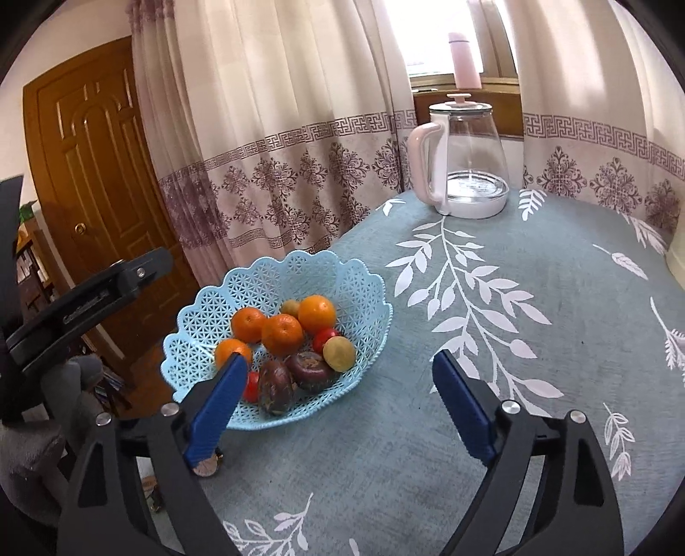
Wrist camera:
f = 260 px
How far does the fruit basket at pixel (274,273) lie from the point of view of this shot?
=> 313mm
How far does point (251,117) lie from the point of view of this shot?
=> 795mm
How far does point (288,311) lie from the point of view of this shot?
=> 278mm
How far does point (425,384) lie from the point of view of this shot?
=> 201mm
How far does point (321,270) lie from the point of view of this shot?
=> 299mm
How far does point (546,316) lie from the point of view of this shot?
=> 211mm
